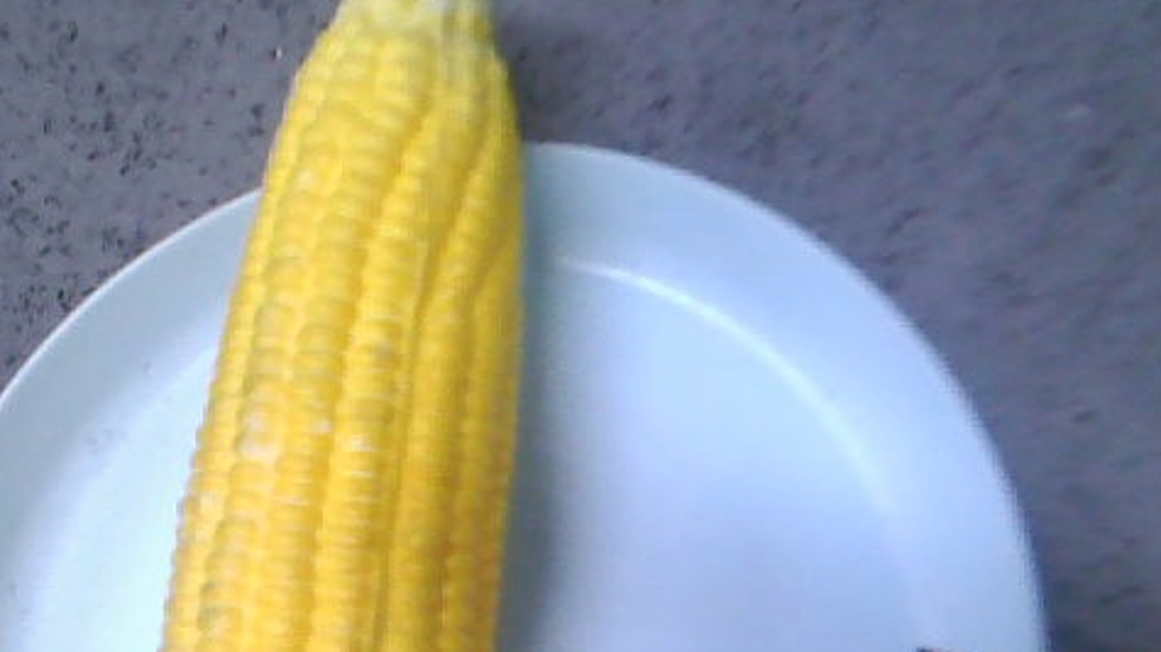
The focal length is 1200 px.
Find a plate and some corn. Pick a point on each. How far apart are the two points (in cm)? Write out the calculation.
Plate: pixel (766, 504), depth ≈ 21.0 cm
Corn: pixel (331, 611), depth ≈ 16.1 cm
Difference across the image ≈ 7.0 cm
Depth difference = 21.0 - 16.1 = 4.9 cm
Straight-line distance = √(difference across the image² + depth difference²) = √(7.0² + 4.9²) = 8.5 cm
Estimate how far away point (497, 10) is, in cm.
25.1
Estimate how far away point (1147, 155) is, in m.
0.23
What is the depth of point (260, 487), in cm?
16.6
